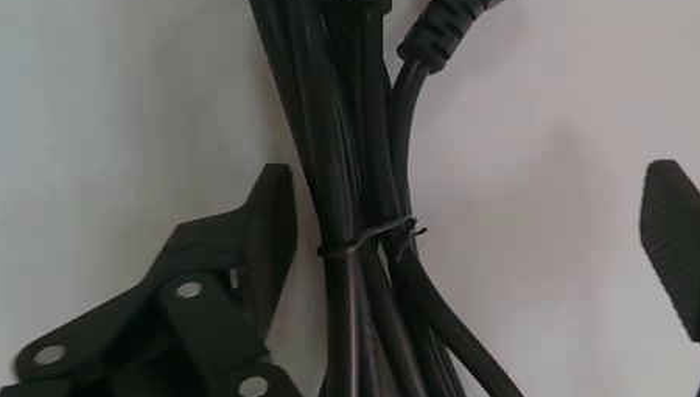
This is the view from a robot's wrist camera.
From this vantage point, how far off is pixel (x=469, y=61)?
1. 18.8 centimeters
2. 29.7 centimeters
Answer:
1
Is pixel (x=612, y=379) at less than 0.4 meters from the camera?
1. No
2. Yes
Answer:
2
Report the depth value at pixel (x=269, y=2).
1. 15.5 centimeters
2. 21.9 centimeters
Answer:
1
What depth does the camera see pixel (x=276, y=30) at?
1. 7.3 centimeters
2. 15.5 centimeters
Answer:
2
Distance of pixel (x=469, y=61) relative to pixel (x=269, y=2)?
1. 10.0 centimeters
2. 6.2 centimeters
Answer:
2
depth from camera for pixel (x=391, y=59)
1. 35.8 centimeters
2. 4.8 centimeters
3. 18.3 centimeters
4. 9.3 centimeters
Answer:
3
